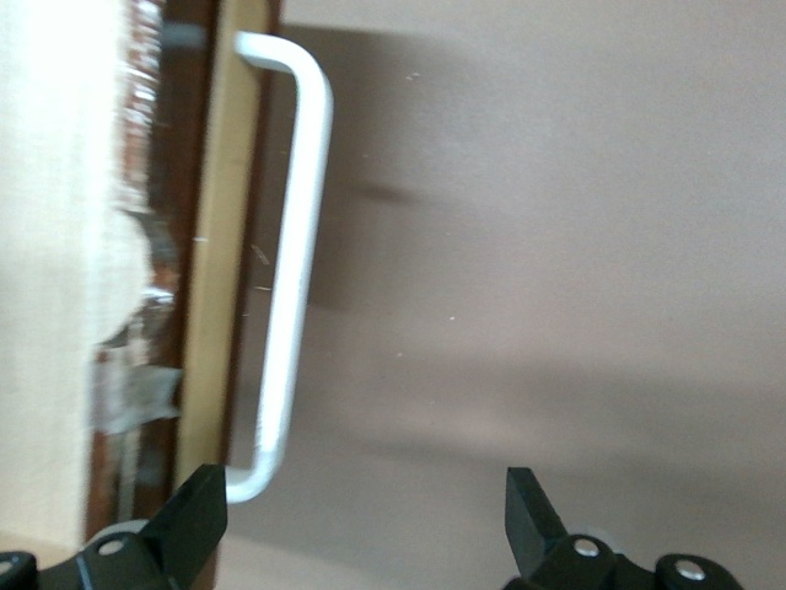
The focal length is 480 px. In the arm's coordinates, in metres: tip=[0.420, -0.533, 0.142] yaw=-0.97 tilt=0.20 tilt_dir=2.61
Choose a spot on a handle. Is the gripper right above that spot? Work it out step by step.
Handle: at (268, 52)
Going straight down, the gripper lands at: (422, 355)
Error right in the picture ≈ -0.031 m
Error up in the picture ≈ 0.142 m
Picture right, in the arm's axes = (cos(yaw), sin(yaw)) = (cos(-0.97), sin(-0.97)) = (0.565, -0.825)
Picture up, in the arm's axes = (-sin(yaw), cos(yaw)) = (0.825, 0.565)
Move = error right × picture right + error up × picture up = -0.031 × (0.565, -0.825) + 0.142 × (0.825, 0.565) = (0.100, 0.106) m
New position = tip + move = (0.420, -0.533) + (0.100, 0.106) = (0.520, -0.427) m
Length of the move = √(0.100² + 0.106²) = 0.146 m
Lined up (within 0.02 m)? 0.146 ≥ 0.02, so no
